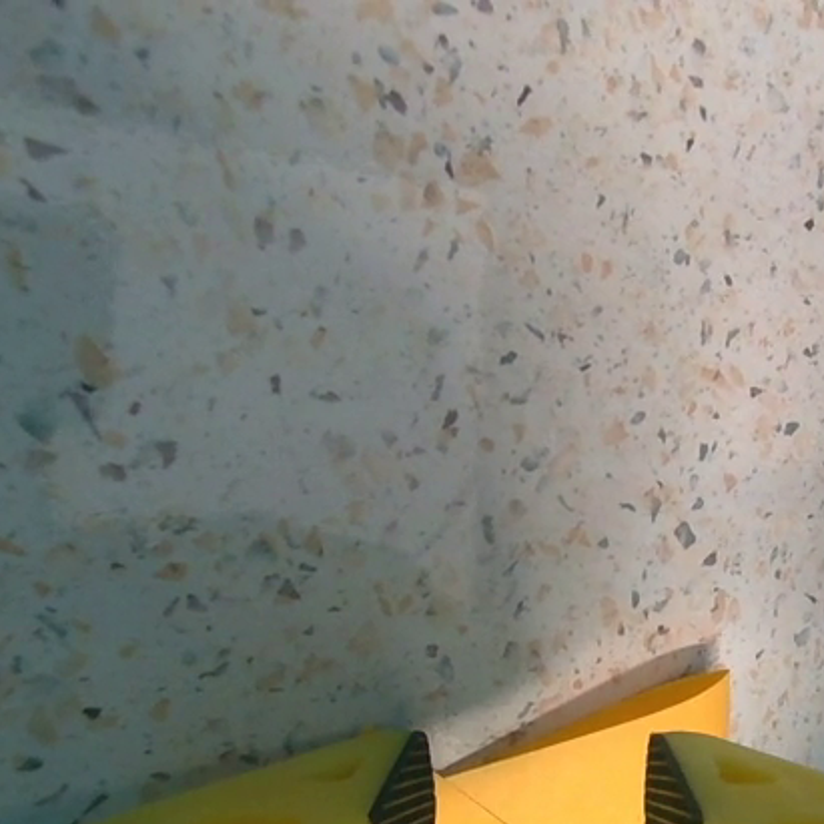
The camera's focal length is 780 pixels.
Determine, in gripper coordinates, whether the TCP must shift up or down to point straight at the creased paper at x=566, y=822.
Down
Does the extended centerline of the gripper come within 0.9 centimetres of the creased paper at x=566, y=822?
No
